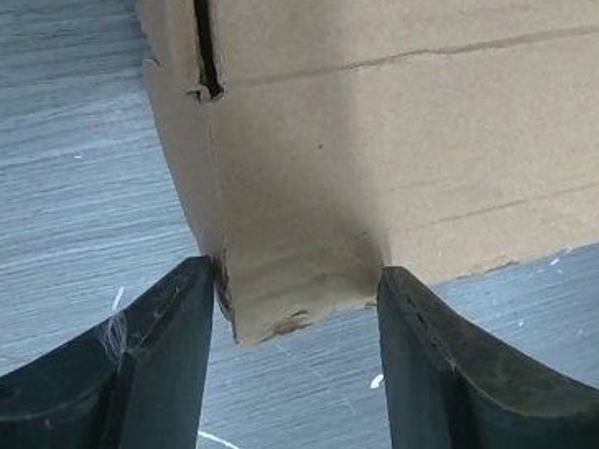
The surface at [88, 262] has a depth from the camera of 21 centimeters.
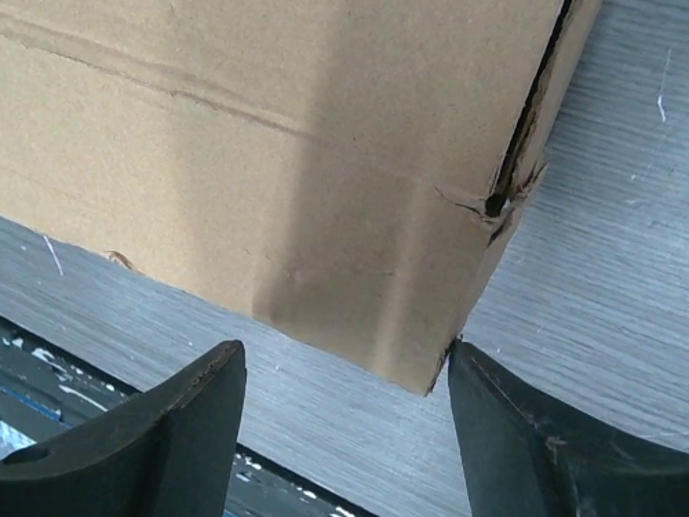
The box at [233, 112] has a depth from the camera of 13 centimeters.
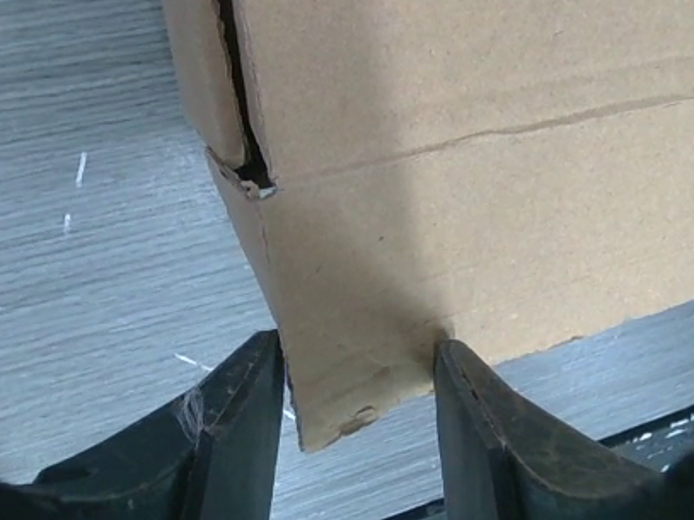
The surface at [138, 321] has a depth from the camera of 22 centimeters.
